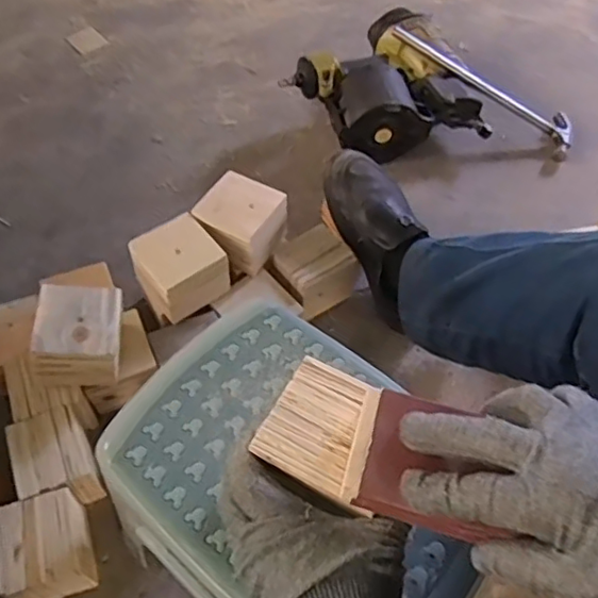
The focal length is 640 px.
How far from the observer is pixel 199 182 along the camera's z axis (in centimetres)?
111.7

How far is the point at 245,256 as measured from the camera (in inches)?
33.64

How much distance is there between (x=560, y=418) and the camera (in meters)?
0.36

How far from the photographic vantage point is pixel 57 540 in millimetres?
691

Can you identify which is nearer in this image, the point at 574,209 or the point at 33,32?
the point at 574,209

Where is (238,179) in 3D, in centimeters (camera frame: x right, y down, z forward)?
(-8.3, -16.6, 88.4)

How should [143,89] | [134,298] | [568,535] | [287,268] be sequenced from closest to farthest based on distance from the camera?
[568,535] → [287,268] → [134,298] → [143,89]

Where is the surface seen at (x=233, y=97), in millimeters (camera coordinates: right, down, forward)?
(-126, -389, 1233)

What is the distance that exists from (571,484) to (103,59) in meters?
1.25

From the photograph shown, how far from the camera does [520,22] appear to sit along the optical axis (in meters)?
1.37

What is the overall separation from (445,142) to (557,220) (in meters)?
0.24

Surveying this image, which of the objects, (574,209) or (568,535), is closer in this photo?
(568,535)

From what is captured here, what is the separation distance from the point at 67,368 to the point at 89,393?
7.7cm

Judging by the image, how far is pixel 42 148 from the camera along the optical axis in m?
1.15

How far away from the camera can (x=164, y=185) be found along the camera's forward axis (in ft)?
3.62

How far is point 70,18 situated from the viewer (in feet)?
4.59

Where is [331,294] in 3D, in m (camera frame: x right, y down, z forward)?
(0.048, -0.007, 0.940)

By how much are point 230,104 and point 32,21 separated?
526mm

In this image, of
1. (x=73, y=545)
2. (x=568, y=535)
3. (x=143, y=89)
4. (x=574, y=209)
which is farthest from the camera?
(x=143, y=89)

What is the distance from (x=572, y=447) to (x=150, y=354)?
601mm

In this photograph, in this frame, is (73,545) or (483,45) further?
(483,45)

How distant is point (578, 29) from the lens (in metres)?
1.38

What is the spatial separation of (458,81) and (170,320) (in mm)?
665
